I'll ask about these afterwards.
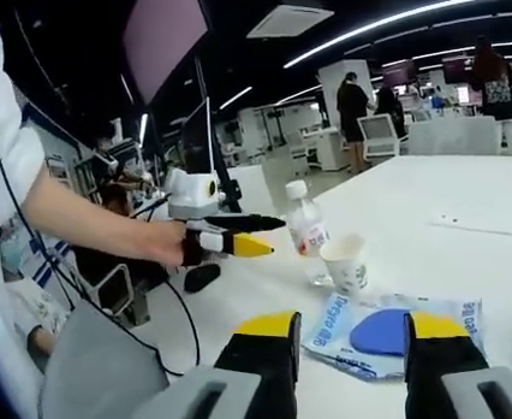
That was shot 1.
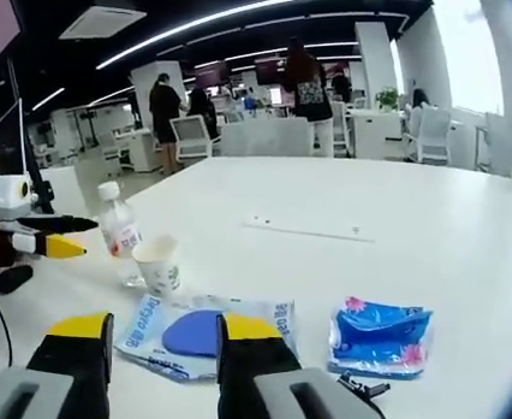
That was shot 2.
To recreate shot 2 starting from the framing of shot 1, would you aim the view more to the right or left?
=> right
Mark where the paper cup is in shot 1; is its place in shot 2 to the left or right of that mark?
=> left
